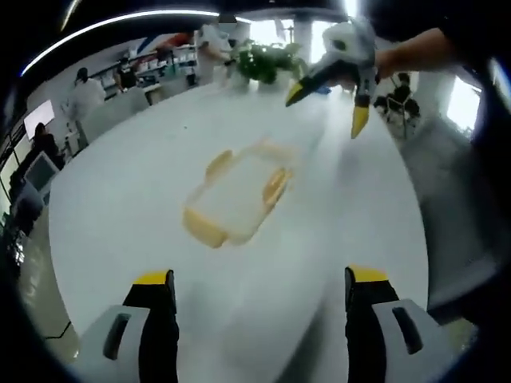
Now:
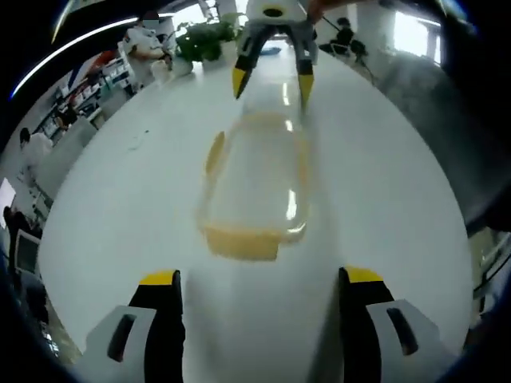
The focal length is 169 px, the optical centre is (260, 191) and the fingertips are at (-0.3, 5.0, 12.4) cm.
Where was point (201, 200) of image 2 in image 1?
[193, 192]
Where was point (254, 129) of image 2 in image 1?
[261, 156]
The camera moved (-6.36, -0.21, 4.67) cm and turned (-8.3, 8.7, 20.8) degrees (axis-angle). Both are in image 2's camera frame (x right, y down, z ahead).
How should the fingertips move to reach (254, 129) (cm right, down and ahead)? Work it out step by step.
Same point in image 1: (261, 156)
Lens distortion: small
With the camera's turn undone = (261, 156) rotated by (8.3, -8.7, -20.8) degrees = (217, 136)
Disparity in x = 217 - 254 = -37 px
Pixels from centre = 217 - 260 = -43 px
Depth = (focal length * move right - pixels from centre * move ahead) / disparity = (169 * (-6.36) - (-43) * 4.67) / (-37) = (-1074.84 - (-200.81)) / (-37) = -874.03 / (-37) = 23.6 cm
Right of the camera ~ -0.9 cm
Down from the camera ~ -8.9 cm
Offset = (right, down, depth) - fingertips = (-0.9, -8.9, 23.6) - (-0.3, 5.0, 12.4) = (-0.6, -13.9, 11.2) cm
If I closed now, would that point be between the fingertips? no
